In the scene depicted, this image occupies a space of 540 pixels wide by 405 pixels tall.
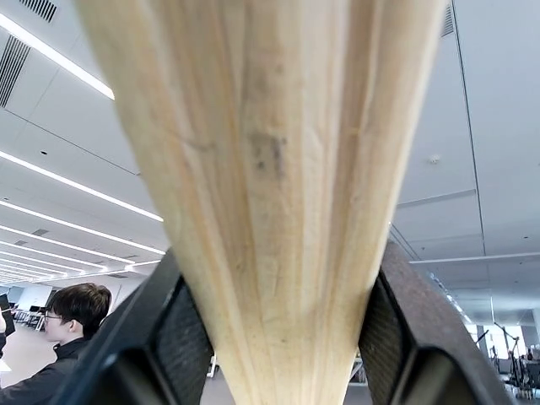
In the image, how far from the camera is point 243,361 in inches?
3.01

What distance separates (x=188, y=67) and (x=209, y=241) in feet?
0.108

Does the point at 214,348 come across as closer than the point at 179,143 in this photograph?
No

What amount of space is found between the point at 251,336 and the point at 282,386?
0.029 metres

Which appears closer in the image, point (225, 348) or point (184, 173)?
point (184, 173)

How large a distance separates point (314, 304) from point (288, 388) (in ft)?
0.136

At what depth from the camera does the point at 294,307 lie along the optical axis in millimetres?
65

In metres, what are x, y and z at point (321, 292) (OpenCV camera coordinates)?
(0.010, 0.019, 0.063)

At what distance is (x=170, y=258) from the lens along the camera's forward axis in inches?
2.80

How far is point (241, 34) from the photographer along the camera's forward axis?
0.038 meters

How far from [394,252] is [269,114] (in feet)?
0.166

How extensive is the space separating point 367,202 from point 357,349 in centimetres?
5.7

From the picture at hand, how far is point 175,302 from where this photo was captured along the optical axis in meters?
0.060

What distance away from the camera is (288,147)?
0.046m

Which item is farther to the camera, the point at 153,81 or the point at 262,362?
the point at 262,362

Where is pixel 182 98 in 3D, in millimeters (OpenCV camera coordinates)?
(-16, -19, 42)

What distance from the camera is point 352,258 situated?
2.28 inches

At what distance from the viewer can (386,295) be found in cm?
5.9

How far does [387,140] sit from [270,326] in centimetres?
5.3

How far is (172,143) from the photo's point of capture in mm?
46

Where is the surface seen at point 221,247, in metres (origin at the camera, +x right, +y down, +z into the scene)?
(-0.013, 0.007, 0.057)
